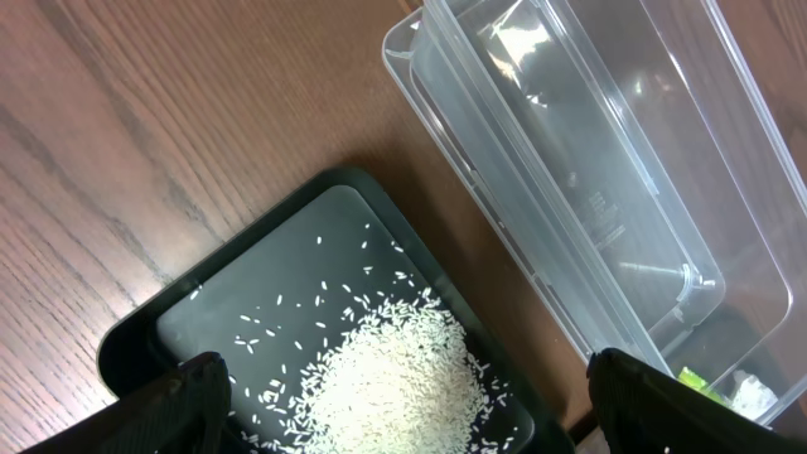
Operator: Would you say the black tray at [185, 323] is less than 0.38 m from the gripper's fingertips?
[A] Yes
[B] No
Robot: [A]
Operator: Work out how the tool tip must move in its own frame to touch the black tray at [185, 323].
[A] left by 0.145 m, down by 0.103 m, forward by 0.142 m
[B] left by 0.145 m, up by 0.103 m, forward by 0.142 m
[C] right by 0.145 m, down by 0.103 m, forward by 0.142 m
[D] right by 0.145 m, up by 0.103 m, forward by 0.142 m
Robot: [A]
